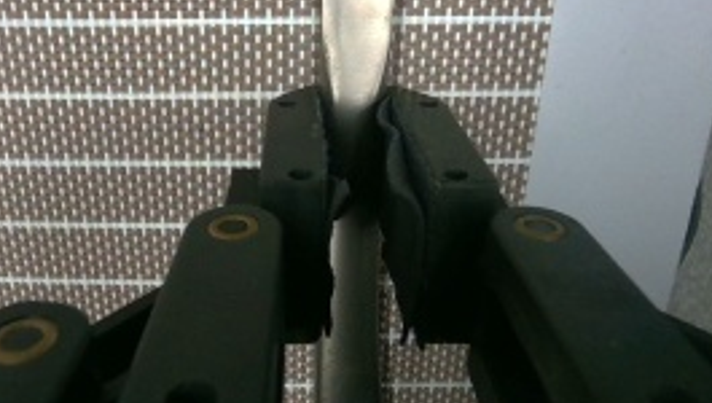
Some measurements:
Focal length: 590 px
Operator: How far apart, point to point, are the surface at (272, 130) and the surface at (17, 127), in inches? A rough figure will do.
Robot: ~2 in
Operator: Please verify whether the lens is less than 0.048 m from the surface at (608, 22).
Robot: No
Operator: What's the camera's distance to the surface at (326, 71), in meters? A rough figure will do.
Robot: ~0.10 m
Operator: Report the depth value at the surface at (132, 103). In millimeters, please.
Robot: ~102 mm
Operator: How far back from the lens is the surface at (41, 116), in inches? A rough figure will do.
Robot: ~4 in
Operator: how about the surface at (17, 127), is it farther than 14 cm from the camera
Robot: No
